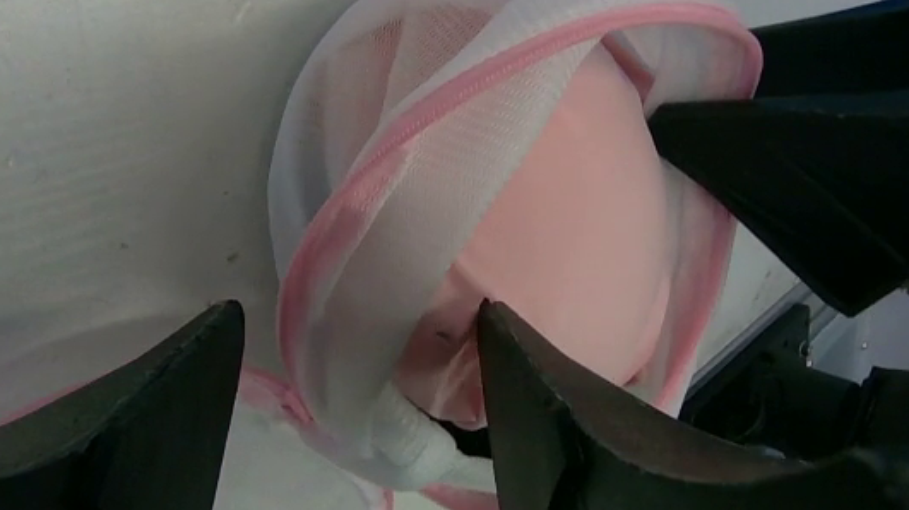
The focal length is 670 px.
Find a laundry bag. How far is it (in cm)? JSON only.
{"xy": [466, 160], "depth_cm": 13.3}
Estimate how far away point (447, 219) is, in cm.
13.3
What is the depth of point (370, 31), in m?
0.176
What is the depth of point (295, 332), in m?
0.143
